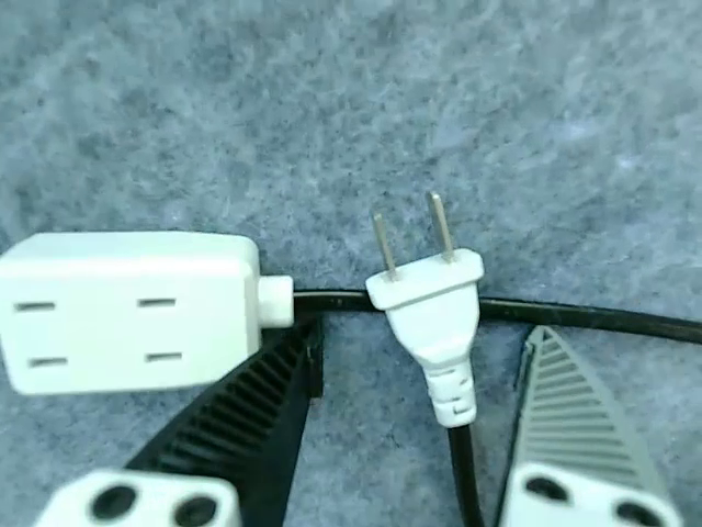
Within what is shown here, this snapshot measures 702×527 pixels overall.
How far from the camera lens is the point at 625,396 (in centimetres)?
12.3

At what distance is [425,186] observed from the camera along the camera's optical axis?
0.348 ft

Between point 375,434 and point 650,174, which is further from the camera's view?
point 375,434

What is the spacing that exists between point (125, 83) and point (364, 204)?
54 mm

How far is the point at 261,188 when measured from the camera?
0.106 meters

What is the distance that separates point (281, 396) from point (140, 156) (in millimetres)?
58

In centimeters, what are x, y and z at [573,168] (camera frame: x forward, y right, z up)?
(10.4, 4.7, 2.0)

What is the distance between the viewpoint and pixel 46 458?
0.427 ft

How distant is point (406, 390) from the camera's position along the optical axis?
0.124 metres

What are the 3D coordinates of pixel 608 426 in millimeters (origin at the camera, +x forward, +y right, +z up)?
(84, 43, -27)

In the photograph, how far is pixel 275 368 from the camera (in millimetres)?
107

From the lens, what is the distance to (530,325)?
117mm

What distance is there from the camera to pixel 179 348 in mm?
99

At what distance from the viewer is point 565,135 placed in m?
0.102

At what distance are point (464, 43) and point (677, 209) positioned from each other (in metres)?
0.058

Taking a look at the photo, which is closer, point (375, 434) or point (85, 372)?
point (85, 372)

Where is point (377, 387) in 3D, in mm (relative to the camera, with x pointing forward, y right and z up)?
(124, 7, -31)

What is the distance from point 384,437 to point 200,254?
6.8cm

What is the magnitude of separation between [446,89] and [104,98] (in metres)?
0.069

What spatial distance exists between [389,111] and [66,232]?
75mm
